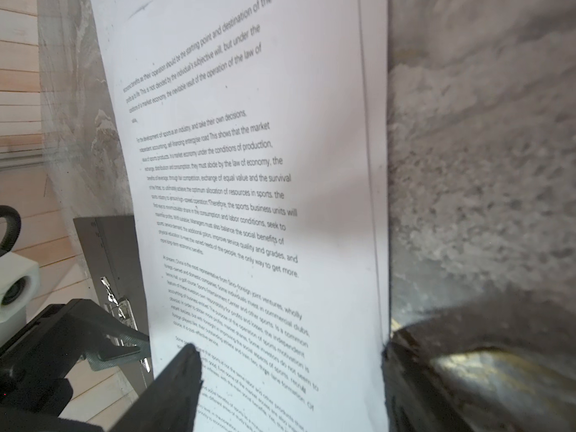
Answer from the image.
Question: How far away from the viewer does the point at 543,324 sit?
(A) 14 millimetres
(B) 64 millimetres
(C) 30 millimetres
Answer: (B) 64 millimetres

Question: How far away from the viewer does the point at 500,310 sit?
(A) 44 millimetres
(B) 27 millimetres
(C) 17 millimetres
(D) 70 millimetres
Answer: (D) 70 millimetres

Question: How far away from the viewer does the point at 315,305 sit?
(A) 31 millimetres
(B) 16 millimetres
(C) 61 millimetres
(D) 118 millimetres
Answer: (D) 118 millimetres

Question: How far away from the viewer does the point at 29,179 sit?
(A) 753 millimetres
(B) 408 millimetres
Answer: (A) 753 millimetres

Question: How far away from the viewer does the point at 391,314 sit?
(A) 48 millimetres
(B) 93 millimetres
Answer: (B) 93 millimetres

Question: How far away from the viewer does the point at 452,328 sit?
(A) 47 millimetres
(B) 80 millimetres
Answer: (B) 80 millimetres

